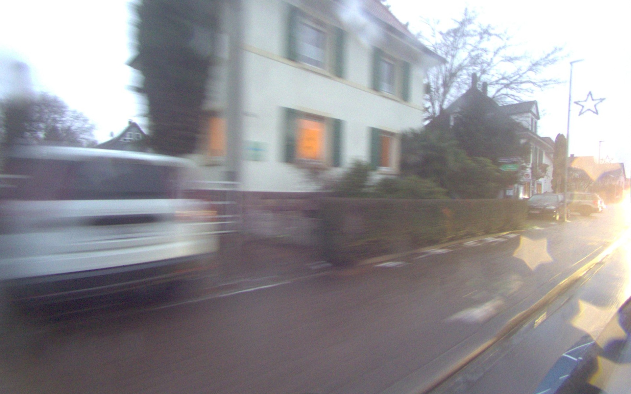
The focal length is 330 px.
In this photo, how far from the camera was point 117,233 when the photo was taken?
113 inches

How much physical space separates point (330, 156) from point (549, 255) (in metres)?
6.31

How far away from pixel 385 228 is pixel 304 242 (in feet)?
7.15

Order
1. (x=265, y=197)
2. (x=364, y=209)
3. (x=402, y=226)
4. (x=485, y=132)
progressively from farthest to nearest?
(x=485, y=132) > (x=265, y=197) > (x=402, y=226) > (x=364, y=209)

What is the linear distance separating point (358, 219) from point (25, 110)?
1457 cm

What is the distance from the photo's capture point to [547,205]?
59.0 ft

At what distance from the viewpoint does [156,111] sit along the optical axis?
7232mm

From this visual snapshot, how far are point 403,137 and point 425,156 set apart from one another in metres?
1.17

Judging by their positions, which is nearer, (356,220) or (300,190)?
(356,220)

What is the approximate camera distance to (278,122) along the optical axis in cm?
929

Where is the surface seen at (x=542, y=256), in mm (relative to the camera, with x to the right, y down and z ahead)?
(4943, 1244, 7199)

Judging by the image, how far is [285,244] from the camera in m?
7.59

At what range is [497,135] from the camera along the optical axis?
17661 mm

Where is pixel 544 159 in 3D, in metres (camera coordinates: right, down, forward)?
(23.55, -3.69, 33.89)

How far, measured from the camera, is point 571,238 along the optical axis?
10175 mm

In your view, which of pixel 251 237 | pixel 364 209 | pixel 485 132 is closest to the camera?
pixel 364 209

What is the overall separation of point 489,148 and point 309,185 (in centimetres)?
1253

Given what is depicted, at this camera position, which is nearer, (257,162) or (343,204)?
(343,204)

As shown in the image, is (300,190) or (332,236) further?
(300,190)

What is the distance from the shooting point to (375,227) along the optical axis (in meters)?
5.92

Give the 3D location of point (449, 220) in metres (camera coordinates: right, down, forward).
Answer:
(3.24, 0.55, 7.92)

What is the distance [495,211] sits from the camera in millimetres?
9938

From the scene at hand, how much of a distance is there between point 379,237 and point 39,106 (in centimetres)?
1462
